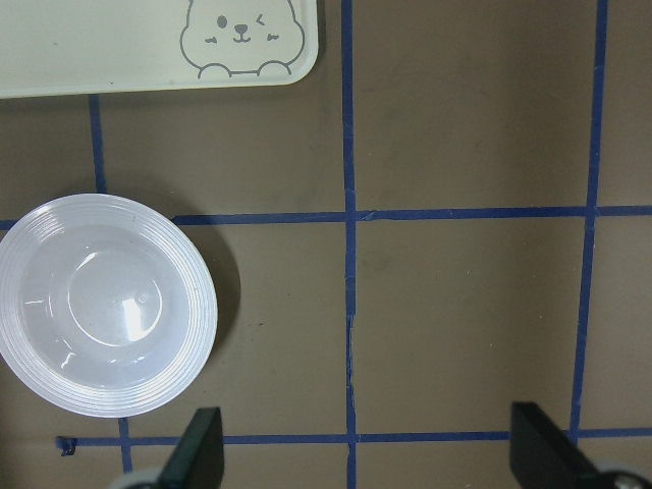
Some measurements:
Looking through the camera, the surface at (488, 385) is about 19.7 inches away.
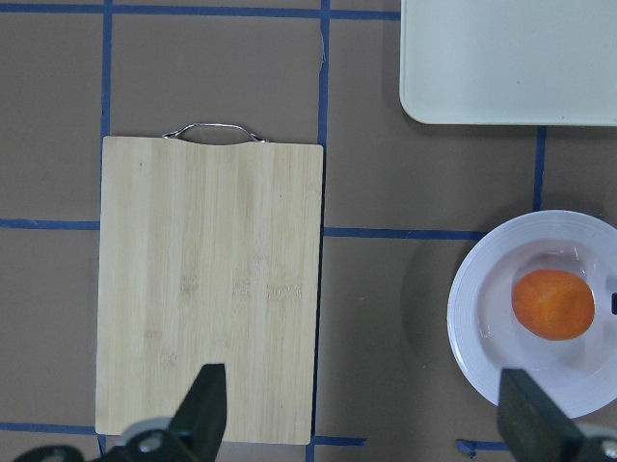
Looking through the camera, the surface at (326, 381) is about 20.2 inches away.
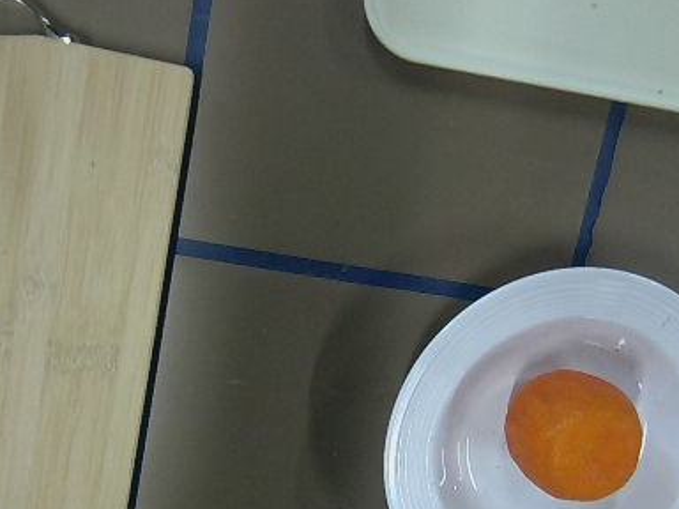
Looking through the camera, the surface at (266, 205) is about 18.3 inches away.
